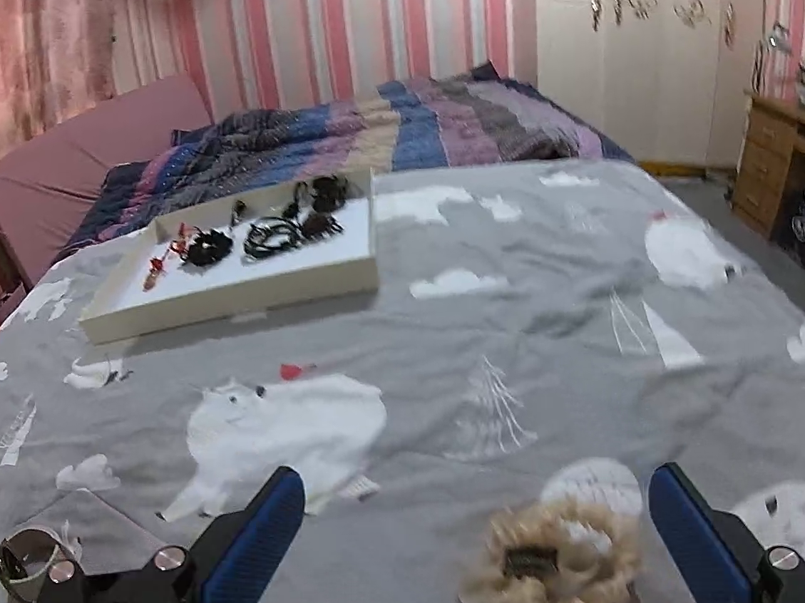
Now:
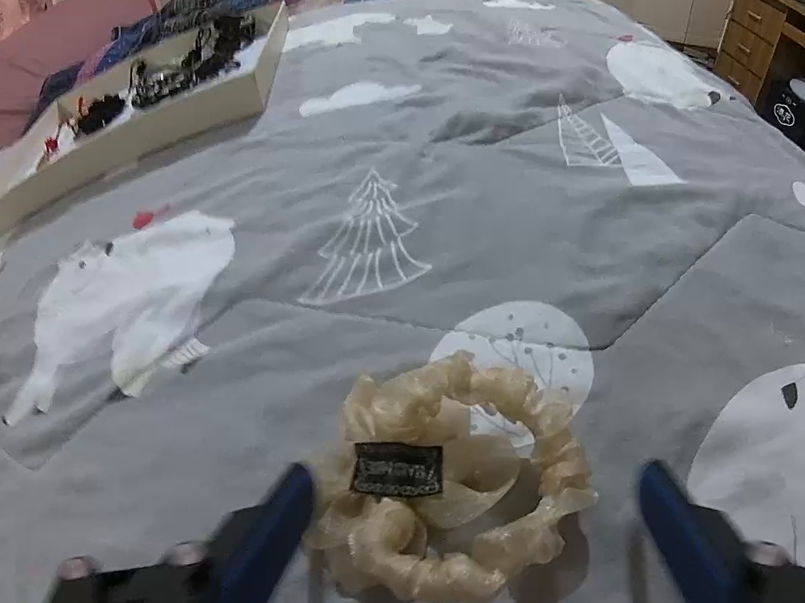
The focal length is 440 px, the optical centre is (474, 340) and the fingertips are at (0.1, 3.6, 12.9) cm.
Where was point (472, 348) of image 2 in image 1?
[568, 489]
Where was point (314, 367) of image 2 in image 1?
[465, 502]
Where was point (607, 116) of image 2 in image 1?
[648, 304]
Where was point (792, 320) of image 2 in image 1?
[778, 453]
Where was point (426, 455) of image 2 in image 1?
[547, 553]
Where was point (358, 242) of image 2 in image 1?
[483, 416]
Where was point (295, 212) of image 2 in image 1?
[431, 388]
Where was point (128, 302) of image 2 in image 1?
[295, 442]
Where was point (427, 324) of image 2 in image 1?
[536, 474]
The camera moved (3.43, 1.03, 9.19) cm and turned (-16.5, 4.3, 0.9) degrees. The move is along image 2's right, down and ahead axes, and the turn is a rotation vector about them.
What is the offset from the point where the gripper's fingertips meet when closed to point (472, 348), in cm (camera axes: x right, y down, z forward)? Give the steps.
Same point in image 1: (568, 489)
Lens distortion: too large to triangulate
Depth ≈ 15.3 cm
Right of the camera = (x − centre x) × depth ÷ focal length = (472 − 474) × 15.3 ÷ 440 = -0.1 cm
Down from the camera = (y − centre y) × depth ÷ focal length = (348 − 340) × 15.3 ÷ 440 = 0.3 cm
Offset = (right, down, depth) − fingertips = (-0.1, 0.3, 15.3) − (0.1, 3.6, 12.9) = (-0.2, -3.3, 2.4) cm
Between the fingers? no
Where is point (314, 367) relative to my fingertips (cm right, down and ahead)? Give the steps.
Same point in image 1: (465, 502)
Lens distortion: small
Corrected for the turn = (465, 502) rotated by (16.5, -4.3, -0.9) degrees = (435, 369)
Disparity in x = 435 − 314 = 121 px
Pixels from centre = 435 − 474 = -39 px
Depth = (focal length × move right − pixels from centre × move ahead) ÷ disparity = (440 × 3.43 − (-39) × 9.19) ÷ 121 = (1509.2 − (-358.41)) ÷ 121 = 1867.61 ÷ 121 = 15.4 cm
Right of the camera ≈ -5.9 cm
Down from the camera ≈ 1.0 cm
Offset = (right, down, depth) − fingertips = (-5.9, 1.0, 15.4) − (0.1, 3.6, 12.9) = (-6.0, -2.6, 2.5) cm
Between the fingers? no
